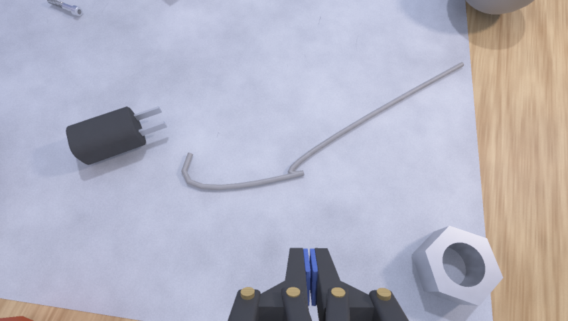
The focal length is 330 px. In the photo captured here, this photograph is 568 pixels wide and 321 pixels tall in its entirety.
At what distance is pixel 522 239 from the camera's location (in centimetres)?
21.3

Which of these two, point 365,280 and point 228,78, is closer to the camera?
point 365,280

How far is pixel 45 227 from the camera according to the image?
207 mm

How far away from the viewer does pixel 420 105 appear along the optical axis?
0.248 metres

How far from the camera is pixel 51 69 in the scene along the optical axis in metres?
0.251

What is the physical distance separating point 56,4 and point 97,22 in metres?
0.036

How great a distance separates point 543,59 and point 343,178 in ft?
0.663

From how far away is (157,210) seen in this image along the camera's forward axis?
21.3cm

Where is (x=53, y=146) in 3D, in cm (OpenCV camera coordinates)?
(-16.1, -1.0, 22.8)

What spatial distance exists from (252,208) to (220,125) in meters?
0.066

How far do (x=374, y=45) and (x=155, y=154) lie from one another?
0.627 ft

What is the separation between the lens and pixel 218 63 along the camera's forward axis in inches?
10.13

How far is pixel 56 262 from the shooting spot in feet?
0.654

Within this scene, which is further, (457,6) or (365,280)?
(457,6)

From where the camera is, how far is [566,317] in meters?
0.196

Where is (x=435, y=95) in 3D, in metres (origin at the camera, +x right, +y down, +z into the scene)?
(0.117, -0.050, 0.252)

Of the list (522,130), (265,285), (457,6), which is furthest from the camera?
(457,6)
